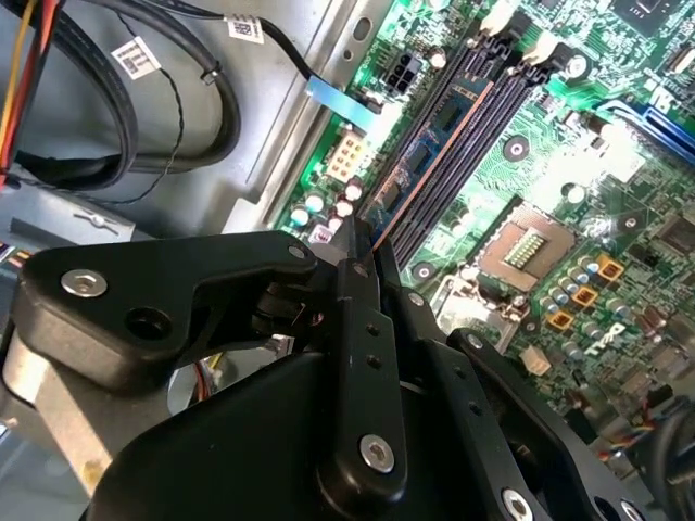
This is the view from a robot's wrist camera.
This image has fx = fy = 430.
the point at (87, 237) or the point at (51, 282) nearer to camera
The point at (51, 282)
Estimate how far from the lens the point at (326, 162) is.
19.6 cm
Give me the range from the camera to the point at (140, 192).
21.5 cm
Which sits in front relative to the camera, the point at (583, 103) or the point at (566, 291)?
The point at (583, 103)
In this photo, does the point at (24, 243) lie less than 23 cm from the point the shot was taken from?
Yes
Estimate the real-world distance between the point at (140, 192) and the point at (326, 162).
9.7 cm
